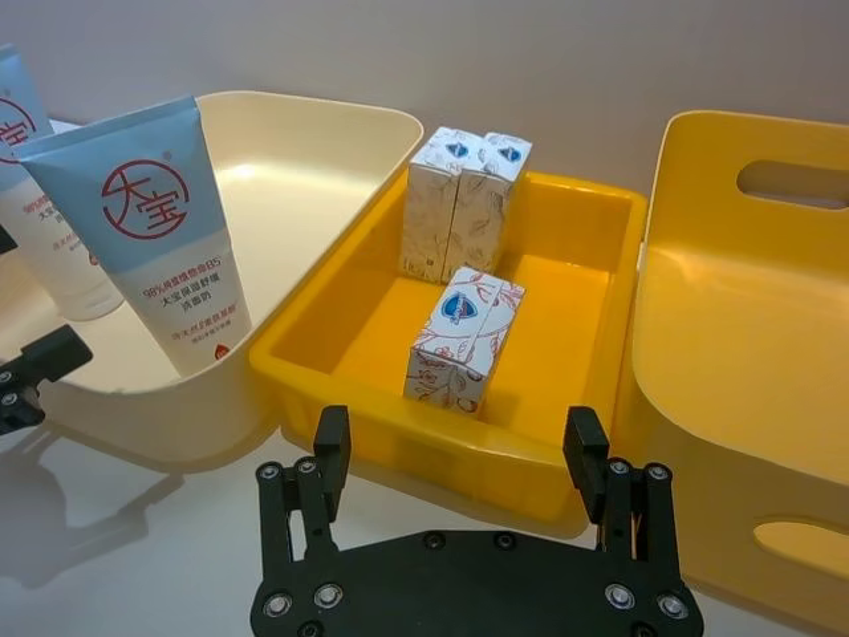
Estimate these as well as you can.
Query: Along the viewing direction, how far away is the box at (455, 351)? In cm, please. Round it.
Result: 22 centimeters
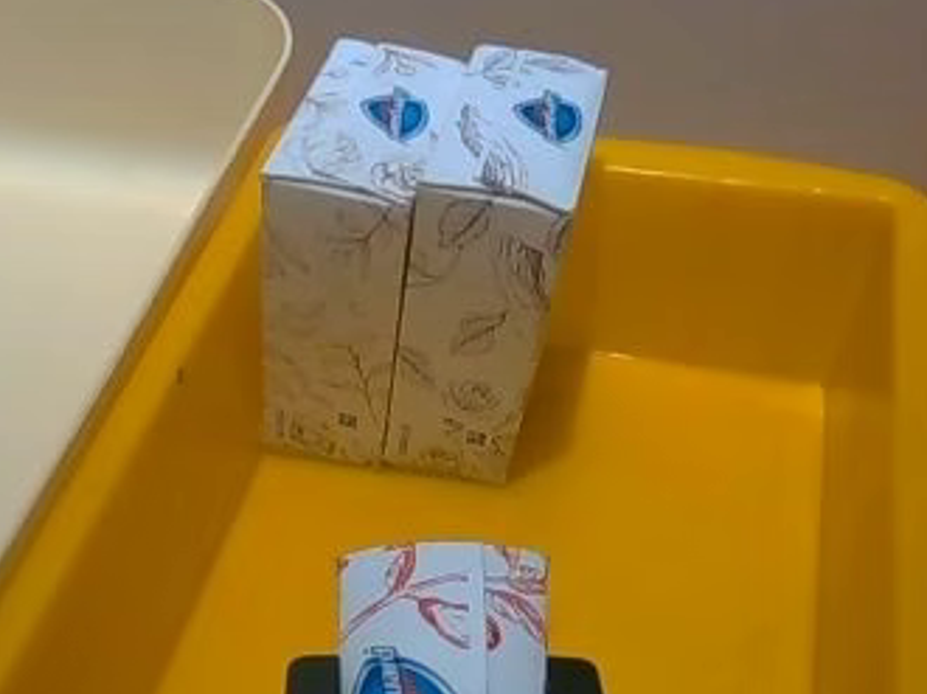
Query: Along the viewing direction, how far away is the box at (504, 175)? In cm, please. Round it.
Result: 24 centimeters
